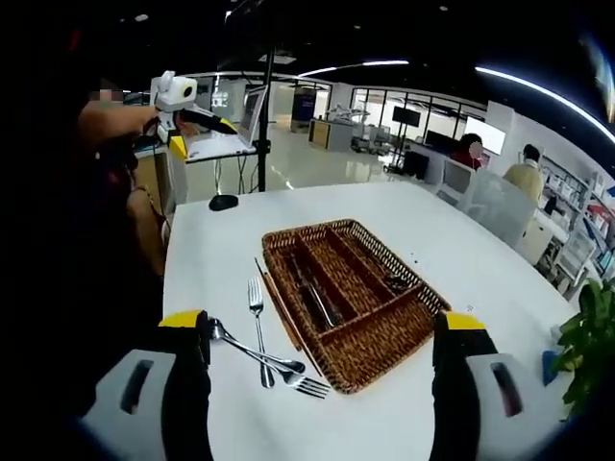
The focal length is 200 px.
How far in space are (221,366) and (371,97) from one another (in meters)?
7.218

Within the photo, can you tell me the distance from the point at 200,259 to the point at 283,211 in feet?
1.011

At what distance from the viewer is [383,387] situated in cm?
23.0

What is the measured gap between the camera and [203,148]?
27.47 inches

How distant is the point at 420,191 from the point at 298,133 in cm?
670.7

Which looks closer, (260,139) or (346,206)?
(346,206)

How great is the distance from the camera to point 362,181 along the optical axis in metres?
3.639

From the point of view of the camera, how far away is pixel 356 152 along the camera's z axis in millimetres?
5580

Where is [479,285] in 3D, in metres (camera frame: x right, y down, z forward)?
(0.466, 0.180, 0.433)

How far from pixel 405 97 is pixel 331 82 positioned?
2.729 metres

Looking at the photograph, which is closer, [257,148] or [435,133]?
[257,148]

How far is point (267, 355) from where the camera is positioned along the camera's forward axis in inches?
10.32

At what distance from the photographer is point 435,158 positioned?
3819 mm

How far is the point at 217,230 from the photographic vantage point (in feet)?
1.677

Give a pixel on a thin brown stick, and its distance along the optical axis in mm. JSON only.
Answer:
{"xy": [281, 312], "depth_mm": 334}

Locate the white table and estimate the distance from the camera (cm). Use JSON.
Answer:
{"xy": [432, 221], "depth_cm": 72.9}

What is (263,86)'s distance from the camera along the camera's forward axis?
62.2cm

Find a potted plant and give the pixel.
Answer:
[588, 336]

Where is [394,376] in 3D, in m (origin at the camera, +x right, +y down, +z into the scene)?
(0.124, 0.252, 0.245)

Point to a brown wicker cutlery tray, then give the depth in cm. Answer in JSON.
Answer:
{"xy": [384, 353], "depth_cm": 27.6}

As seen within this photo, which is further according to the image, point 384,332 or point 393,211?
point 393,211
